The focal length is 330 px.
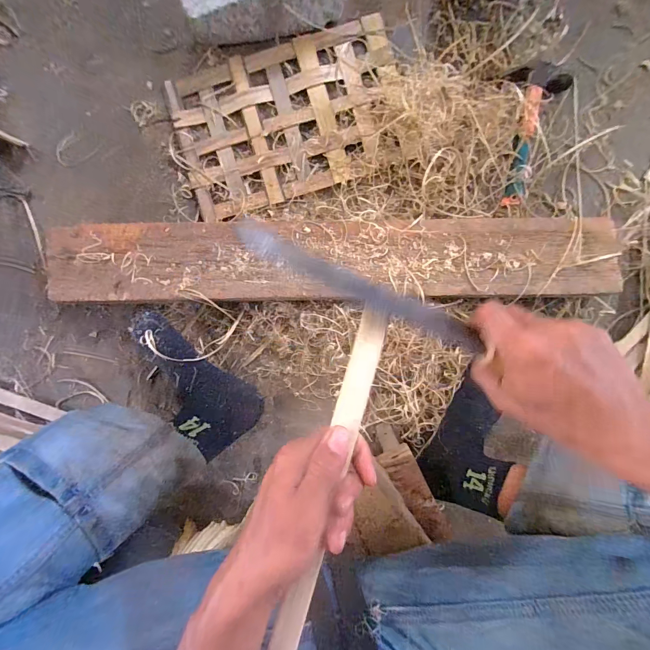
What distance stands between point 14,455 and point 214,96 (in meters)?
0.529

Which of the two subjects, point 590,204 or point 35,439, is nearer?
point 35,439

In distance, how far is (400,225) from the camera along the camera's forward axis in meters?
0.490

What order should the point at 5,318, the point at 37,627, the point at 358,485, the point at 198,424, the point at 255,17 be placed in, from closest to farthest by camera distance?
the point at 358,485
the point at 37,627
the point at 198,424
the point at 255,17
the point at 5,318

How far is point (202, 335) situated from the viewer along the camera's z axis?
537 millimetres

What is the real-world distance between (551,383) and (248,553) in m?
0.220

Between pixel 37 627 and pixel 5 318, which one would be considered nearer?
pixel 37 627

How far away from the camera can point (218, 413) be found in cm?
45.8

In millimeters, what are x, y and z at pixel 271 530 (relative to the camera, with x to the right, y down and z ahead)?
(-34, 128, 209)

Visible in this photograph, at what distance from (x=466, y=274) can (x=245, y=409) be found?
0.375 meters

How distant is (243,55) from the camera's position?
50.9cm

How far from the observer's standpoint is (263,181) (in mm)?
517

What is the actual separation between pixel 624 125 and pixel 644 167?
0.240 ft

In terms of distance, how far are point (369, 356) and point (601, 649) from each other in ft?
0.850

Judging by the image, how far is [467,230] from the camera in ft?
1.577

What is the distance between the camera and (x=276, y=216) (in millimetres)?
521

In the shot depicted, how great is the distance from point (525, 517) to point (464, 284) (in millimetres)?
293

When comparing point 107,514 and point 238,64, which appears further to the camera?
point 238,64

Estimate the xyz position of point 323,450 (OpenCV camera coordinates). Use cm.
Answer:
(-0.1, 8.5, 22.7)

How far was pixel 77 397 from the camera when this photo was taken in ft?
1.761

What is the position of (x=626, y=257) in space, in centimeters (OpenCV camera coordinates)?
(47.7, -10.7, 52.9)

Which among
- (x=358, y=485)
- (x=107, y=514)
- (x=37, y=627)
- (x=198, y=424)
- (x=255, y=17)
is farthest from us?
(x=255, y=17)

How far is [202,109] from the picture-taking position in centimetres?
51.4
